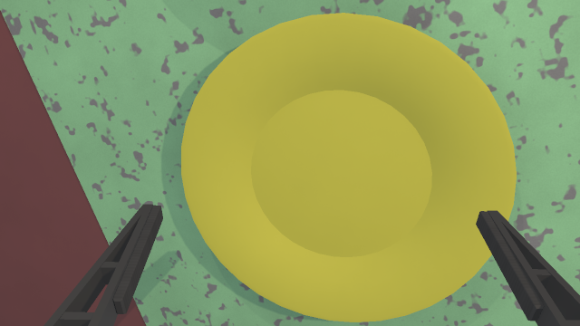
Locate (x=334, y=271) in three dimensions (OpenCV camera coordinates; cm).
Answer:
(2.8, 6.8, 28.0)

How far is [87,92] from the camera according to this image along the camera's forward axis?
28.0 centimetres

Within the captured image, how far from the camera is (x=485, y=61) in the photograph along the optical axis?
225 millimetres

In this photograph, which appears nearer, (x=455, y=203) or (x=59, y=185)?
(x=455, y=203)

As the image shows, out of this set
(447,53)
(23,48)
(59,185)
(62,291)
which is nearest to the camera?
(447,53)

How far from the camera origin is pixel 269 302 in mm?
309

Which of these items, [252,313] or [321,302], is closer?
[321,302]

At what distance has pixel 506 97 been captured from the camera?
229 millimetres

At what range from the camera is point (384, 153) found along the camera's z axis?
0.817 ft

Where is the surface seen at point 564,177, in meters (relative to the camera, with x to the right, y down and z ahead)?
(0.147, 0.008, 0.237)

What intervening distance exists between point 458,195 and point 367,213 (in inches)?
2.05

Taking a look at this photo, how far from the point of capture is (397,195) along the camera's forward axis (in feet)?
0.841

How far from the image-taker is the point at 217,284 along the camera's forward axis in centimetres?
31.3

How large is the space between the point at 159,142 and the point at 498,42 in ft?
0.665

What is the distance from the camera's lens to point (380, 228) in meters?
0.266

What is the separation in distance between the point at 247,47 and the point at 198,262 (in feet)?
0.515

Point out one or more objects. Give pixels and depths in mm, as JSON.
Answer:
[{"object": "plate", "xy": [346, 167], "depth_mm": 257}]

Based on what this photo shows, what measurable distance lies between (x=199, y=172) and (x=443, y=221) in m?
0.145
